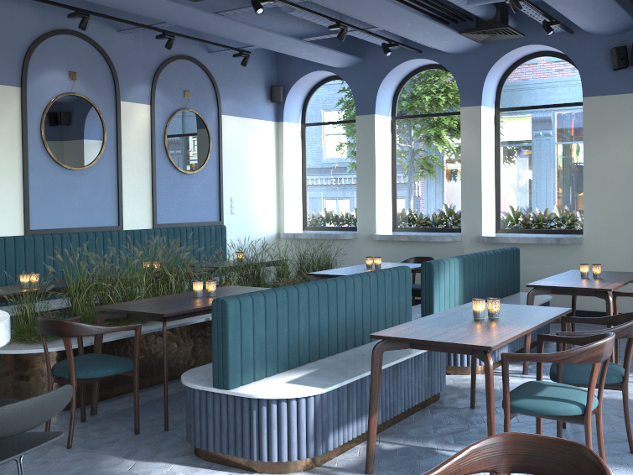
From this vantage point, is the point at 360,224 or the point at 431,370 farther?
the point at 360,224

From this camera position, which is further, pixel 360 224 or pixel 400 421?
pixel 360 224

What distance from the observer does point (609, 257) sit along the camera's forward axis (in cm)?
874

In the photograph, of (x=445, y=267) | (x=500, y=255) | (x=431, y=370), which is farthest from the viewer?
(x=500, y=255)

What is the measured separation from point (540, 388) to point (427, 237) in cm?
596

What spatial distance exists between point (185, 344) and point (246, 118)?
5.18 m

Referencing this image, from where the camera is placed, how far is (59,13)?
8.16m

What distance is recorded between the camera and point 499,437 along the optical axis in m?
2.18

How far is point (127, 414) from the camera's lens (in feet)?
17.3

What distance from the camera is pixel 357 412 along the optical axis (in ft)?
14.5

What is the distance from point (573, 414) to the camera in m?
3.61

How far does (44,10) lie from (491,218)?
19.6 feet

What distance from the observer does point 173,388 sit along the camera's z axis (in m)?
5.97

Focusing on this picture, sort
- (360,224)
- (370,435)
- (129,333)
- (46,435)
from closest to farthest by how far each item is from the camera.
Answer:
(46,435)
(370,435)
(129,333)
(360,224)

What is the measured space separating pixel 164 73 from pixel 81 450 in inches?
235

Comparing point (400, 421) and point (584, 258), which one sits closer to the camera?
point (400, 421)

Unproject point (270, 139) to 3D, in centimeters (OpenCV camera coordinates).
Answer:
(-69, -148, 1126)

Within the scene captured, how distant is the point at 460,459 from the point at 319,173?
9.62 meters

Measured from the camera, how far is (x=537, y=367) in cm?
414

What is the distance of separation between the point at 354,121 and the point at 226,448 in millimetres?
7689

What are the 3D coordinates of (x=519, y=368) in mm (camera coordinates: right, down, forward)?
(1759, 1137, 6400)

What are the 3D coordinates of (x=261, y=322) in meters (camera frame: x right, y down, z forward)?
(-0.32, 0.49, 4.30)

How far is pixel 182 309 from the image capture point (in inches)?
200
